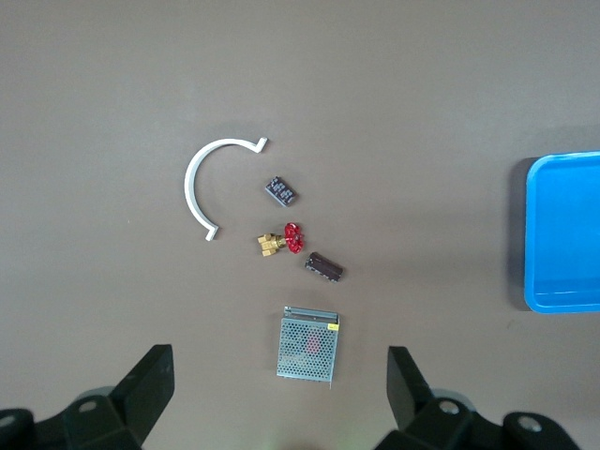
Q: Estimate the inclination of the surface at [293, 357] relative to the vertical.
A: 86°
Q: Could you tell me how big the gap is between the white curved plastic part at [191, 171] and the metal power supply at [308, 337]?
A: 17.5 cm
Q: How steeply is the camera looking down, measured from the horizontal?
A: 81°
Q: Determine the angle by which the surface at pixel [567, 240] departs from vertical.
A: 89°
